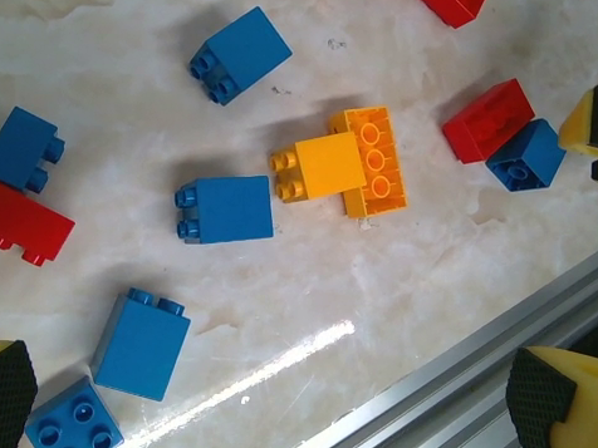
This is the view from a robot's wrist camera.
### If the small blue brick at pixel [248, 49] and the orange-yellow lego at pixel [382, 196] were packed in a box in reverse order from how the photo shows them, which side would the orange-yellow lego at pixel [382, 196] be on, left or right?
Left

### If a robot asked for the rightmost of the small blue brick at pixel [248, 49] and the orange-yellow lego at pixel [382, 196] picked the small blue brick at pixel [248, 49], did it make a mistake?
Yes

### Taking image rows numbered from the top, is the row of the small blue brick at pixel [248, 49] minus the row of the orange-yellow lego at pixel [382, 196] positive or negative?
Negative

